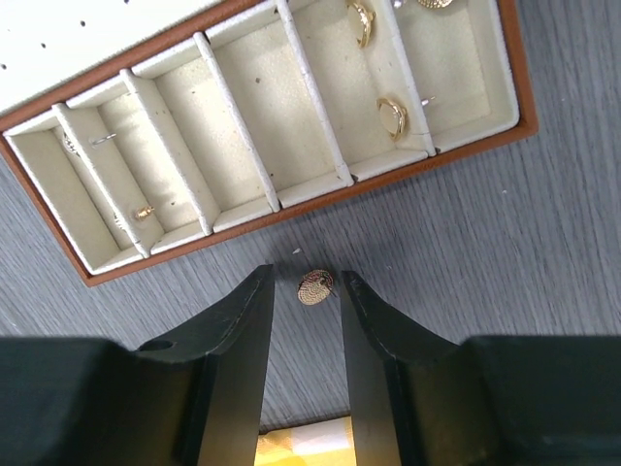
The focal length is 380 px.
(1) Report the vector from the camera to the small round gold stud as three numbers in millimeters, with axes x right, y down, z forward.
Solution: (1, 21, 146)
